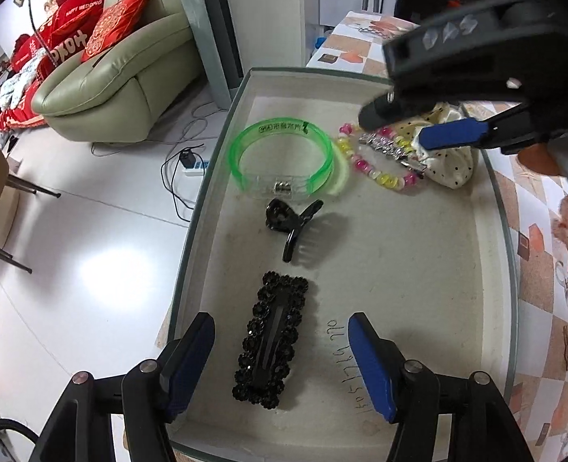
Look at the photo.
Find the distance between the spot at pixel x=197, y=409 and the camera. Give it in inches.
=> 4.7 in
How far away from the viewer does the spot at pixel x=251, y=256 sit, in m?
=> 0.159 m
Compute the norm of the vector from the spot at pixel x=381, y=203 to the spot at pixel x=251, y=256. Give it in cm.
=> 9.8 cm
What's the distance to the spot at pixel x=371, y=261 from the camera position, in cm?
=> 15.2 cm
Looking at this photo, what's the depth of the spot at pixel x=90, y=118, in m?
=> 0.700 m
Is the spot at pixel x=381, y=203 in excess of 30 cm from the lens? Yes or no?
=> no
